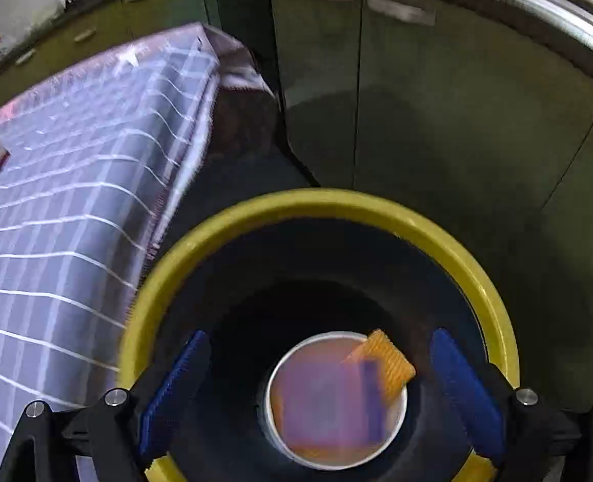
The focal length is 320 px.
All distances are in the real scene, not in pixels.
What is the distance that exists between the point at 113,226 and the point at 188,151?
103mm

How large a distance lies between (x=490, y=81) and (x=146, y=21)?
1584 mm

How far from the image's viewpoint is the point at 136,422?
2.50 inches

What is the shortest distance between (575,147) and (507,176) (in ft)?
0.377

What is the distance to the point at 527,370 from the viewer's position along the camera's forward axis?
41.8 cm

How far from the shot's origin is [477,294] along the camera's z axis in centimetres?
16.7

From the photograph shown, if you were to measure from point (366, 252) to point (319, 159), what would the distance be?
73.2cm

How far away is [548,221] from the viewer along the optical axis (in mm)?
299

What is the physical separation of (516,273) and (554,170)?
0.591 ft

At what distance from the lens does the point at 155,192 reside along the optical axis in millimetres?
211

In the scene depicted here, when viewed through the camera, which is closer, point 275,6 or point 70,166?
point 70,166

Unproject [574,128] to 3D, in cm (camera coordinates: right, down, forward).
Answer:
(28.0, -11.9, 21.4)

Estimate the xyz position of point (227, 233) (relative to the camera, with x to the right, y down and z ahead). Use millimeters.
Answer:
(-46, -5, 210)

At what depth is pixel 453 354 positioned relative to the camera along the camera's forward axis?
8.8 cm

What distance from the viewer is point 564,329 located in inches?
12.48

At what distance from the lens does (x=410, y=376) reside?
0.803 ft

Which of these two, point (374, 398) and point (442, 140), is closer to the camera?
point (374, 398)

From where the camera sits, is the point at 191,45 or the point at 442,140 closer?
the point at 191,45

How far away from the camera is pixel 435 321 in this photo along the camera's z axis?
0.207 metres

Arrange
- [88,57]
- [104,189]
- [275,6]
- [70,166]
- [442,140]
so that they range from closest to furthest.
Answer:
1. [104,189]
2. [70,166]
3. [442,140]
4. [275,6]
5. [88,57]

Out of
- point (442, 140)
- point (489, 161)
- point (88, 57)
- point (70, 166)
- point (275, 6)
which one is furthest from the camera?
point (88, 57)

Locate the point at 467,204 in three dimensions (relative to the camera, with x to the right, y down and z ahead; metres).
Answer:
(0.260, -0.058, 0.433)

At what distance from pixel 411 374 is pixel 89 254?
0.259 meters
